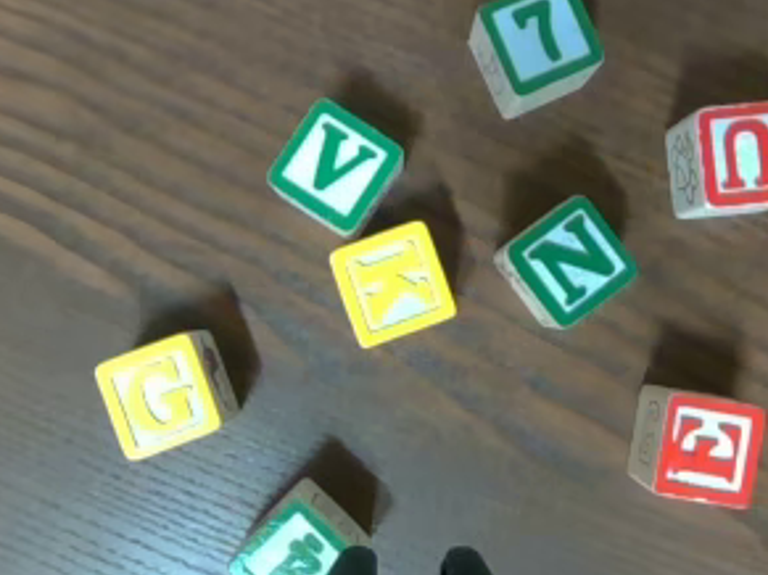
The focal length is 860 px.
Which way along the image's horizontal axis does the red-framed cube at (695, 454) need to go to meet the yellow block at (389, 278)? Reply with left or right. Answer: left
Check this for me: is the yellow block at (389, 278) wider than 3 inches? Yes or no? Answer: No.
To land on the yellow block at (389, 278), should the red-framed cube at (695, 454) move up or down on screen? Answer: up
